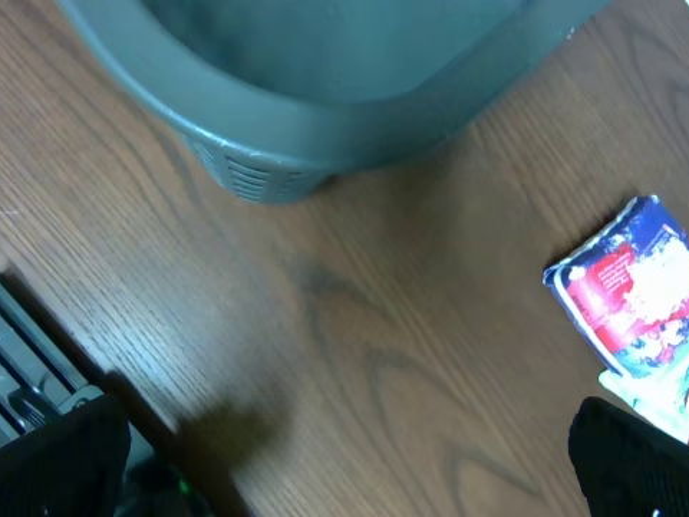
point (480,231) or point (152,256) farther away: Point (480,231)
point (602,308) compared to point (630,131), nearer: Point (602,308)
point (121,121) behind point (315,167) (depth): 10 inches
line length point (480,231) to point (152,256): 12 inches
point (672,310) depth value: 16 inches
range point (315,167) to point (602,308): 15 inches
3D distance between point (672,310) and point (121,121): 20 inches
